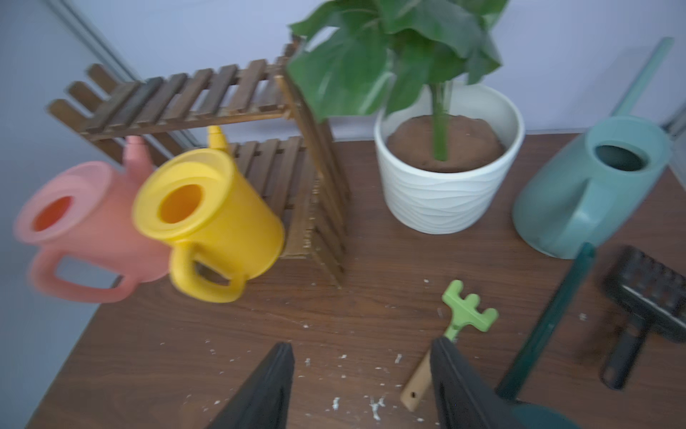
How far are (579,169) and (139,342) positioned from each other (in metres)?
0.76

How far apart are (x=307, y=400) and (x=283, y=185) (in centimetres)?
30.1

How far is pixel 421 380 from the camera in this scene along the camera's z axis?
0.33m

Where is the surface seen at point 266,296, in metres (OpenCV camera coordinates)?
(-0.163, 0.143, 0.455)

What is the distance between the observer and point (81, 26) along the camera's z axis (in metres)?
0.49

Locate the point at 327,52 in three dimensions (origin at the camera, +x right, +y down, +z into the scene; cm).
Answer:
(-2.0, -12.4, 19.6)

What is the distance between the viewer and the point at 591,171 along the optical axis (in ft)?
0.92

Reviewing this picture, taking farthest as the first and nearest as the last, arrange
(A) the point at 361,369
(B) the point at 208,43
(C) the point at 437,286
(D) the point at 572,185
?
(B) the point at 208,43
(C) the point at 437,286
(A) the point at 361,369
(D) the point at 572,185

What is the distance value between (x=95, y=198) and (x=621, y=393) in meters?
0.63

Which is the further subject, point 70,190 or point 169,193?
point 70,190

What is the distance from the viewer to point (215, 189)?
0.714 feet

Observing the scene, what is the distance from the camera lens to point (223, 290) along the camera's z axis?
0.24 meters

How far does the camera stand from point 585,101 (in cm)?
46.8

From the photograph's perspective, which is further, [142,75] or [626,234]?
[142,75]

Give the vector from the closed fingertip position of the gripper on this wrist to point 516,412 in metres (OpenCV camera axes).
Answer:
(0.107, 0.070, 0.062)

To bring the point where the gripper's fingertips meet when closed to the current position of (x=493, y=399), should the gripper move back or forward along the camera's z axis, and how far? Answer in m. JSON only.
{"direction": "back", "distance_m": 0.032}

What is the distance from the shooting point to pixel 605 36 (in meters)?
0.39

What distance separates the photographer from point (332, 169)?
0.40m

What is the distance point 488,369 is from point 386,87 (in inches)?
14.22

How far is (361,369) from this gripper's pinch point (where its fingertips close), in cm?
31.5

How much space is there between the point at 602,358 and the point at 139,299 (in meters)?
0.81

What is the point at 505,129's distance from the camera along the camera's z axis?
0.36 metres

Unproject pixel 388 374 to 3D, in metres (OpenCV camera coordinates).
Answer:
(0.054, 0.217, 0.353)

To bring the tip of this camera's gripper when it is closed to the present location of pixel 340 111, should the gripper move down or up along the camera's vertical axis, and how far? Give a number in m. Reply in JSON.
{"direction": "up", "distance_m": 0.131}

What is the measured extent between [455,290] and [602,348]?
0.616ft

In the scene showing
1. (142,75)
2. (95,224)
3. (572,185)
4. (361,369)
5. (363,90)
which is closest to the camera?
(363,90)
